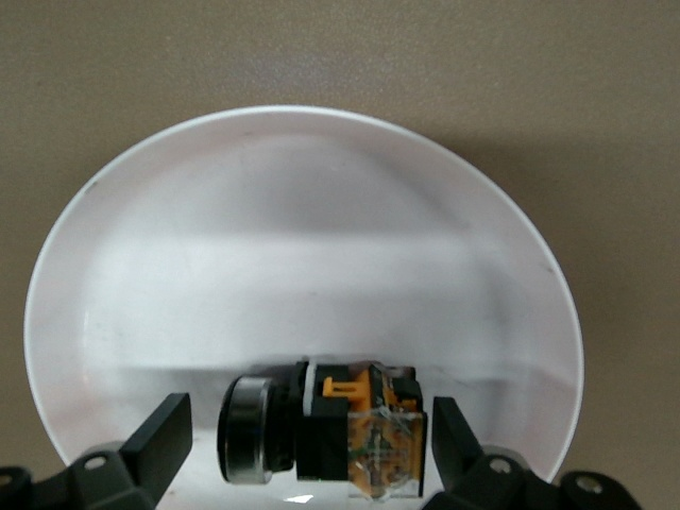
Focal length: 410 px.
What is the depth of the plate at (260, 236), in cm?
12.8
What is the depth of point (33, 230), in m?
0.147
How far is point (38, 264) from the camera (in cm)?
12.6
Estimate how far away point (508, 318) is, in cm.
14.0
